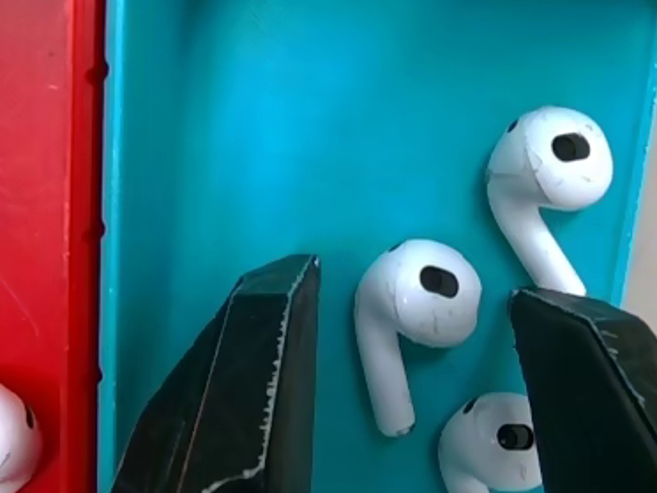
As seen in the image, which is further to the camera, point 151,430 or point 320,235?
point 320,235

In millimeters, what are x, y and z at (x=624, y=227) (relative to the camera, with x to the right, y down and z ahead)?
(49, -3, 111)

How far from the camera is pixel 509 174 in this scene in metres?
0.102

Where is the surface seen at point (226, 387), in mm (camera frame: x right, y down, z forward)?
(-10, 14, 70)

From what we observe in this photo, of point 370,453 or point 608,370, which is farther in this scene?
point 370,453

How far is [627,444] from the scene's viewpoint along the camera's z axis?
6.6 centimetres

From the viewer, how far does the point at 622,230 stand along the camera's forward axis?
0.112 metres

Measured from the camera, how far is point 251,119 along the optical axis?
106 millimetres

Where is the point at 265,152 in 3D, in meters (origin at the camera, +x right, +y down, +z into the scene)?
(-0.009, -0.014, 0.107)

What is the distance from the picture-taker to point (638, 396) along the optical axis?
0.067m

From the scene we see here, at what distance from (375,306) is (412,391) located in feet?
0.058

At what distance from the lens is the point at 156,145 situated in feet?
0.307

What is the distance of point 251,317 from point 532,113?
5.2 cm

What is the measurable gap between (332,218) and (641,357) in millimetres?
51

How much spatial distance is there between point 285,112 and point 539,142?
3.8 cm

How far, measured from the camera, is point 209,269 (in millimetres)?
107

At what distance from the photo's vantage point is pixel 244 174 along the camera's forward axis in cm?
10.7

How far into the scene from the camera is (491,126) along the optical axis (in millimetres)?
107

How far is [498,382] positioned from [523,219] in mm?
28

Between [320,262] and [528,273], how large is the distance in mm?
34
